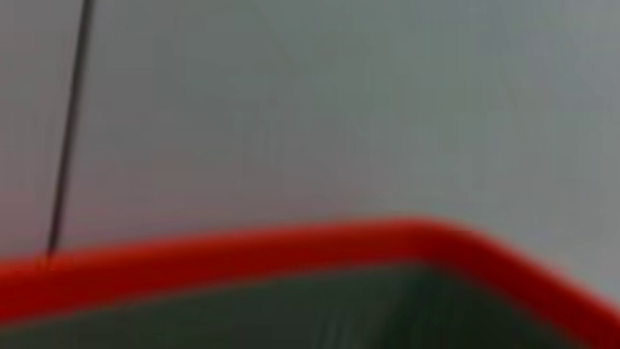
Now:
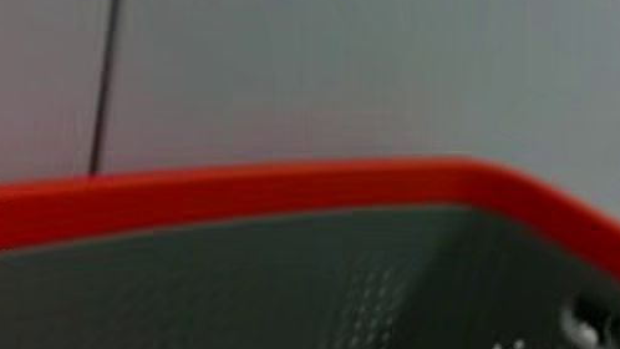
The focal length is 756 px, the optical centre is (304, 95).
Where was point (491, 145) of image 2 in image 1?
[445, 202]
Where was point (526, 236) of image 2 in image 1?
[480, 294]
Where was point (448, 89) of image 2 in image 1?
[404, 152]
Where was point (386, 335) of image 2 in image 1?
out of view
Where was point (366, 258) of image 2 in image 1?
[328, 321]
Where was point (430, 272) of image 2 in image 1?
[390, 331]
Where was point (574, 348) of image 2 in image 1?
out of view
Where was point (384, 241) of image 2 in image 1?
[345, 303]
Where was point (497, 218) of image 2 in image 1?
[452, 277]
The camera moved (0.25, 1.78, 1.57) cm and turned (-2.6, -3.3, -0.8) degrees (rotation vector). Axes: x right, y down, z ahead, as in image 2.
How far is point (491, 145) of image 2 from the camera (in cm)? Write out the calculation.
Same point in image 1: (445, 202)
Lens distortion: small
Without the rotation = (445, 202) rotated by (2.6, 3.3, 0.8) degrees = (488, 171)
Shift in y = 171 - 145 = 26 px
Pixels from centre = 171 - 95 = 76 px
Depth = (focal length * move down - pixels from centre * move ahead) / shift = (756 * 1.78 - 76 * 1.57) / 26 = (1345.68 - 119.32) / 26 = 1226.36 / 26 = 47.2 cm
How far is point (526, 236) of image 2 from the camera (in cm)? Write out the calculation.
Same point in image 1: (480, 294)
Lens distortion: small
Without the rotation = (480, 294) rotated by (2.6, 3.3, 0.8) degrees = (522, 263)
Shift in y = 263 - 236 = 27 px
Pixels from centre = 263 - 95 = 168 px
Depth = (focal length * move down - pixels from centre * move ahead) / shift = (756 * 1.78 - 168 * 1.57) / 27 = (1345.68 - 263.76) / 27 = 1081.92 / 27 = 40.1 cm
